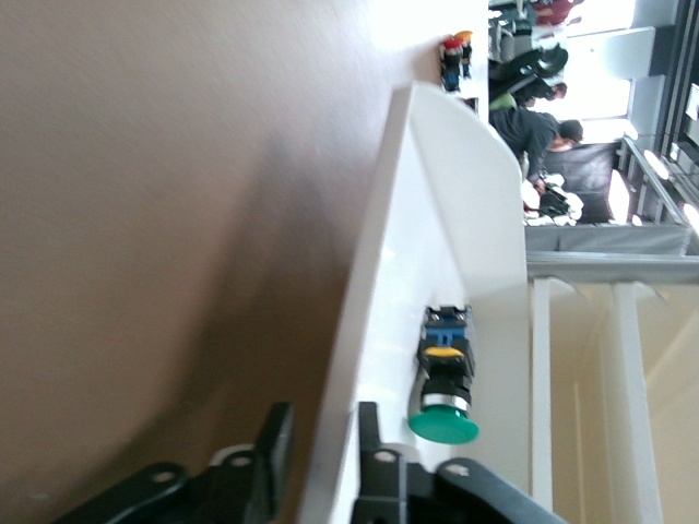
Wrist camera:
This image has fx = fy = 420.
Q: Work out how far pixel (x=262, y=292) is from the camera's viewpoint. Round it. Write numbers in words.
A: twenty-five centimetres
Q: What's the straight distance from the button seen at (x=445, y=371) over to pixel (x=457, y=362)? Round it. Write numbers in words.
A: one centimetre
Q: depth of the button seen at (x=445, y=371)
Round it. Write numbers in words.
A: twenty-six centimetres
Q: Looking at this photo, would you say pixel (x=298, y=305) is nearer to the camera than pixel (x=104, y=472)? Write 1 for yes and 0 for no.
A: 0
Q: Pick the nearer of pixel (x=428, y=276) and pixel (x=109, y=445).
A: pixel (x=109, y=445)
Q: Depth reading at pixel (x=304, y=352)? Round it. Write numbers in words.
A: twenty-nine centimetres
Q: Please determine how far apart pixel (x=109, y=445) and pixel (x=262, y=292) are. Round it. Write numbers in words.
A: eleven centimetres
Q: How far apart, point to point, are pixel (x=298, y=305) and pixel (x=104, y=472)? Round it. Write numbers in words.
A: fifteen centimetres
